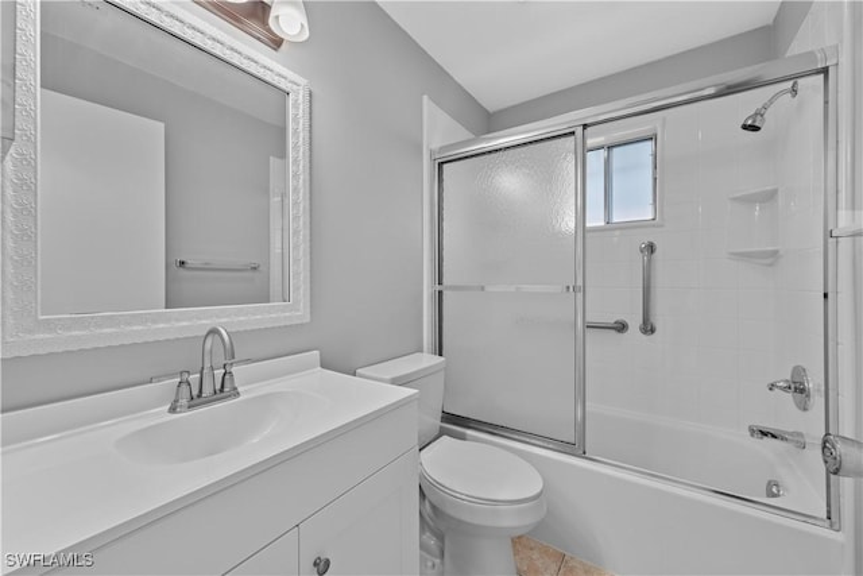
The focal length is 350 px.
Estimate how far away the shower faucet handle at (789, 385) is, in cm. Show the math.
Opposite edges: (799, 364), (800, 410)
Real size ≈ 17.5 cm
Apparent size = √((800 - 799)² + (410 - 364)²) = 46 px
Depth = focal length × real size / apparent size = 350 × 17.5 / 46 = 133.2 cm
